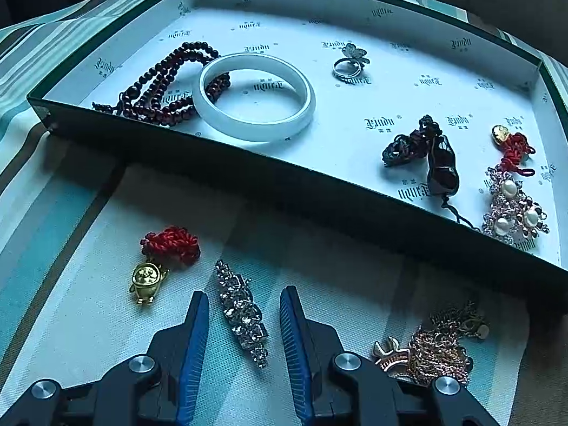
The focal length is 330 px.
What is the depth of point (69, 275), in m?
0.141
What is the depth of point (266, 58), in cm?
18.8
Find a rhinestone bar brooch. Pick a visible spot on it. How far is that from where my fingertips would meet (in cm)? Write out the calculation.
Where the fingertips would meet: at (246, 310), depth ≈ 12.9 cm
Rhinestone bar brooch: at (243, 320), depth ≈ 11.9 cm
Ahead = object depth - fingertip depth = 11.9 - 12.9 = -1.0 cm
Right of the fingertips ≈ -0.1 cm
Down from the fingertips ≈ 0.1 cm
Total distance = √(ahead² + right² + down²) = √((-1.0)² + (-0.1)² + 0.1²) = 1.0 cm
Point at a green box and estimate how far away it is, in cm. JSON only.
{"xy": [295, 186], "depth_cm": 12.6}
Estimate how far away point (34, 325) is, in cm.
12.8
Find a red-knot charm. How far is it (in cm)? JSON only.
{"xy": [514, 142], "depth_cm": 15.3}
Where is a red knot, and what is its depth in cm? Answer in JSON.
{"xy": [172, 245], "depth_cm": 13.2}
